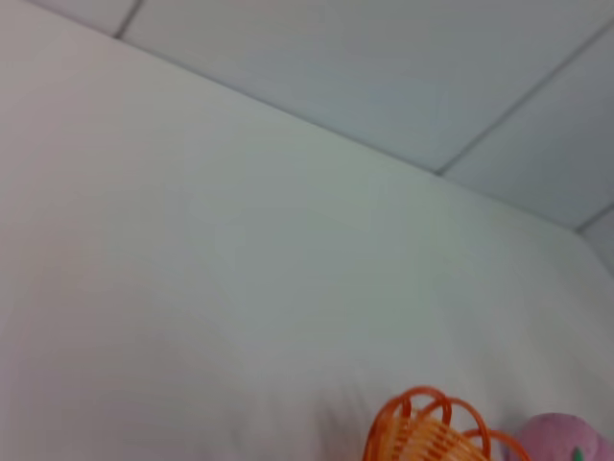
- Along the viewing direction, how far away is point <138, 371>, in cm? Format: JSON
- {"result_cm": 23.1}
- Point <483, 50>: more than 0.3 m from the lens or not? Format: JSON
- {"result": true}
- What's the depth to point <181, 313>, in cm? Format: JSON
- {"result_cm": 26.5}
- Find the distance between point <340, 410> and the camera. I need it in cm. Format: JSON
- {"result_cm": 29.3}
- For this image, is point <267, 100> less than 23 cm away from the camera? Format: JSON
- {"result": false}
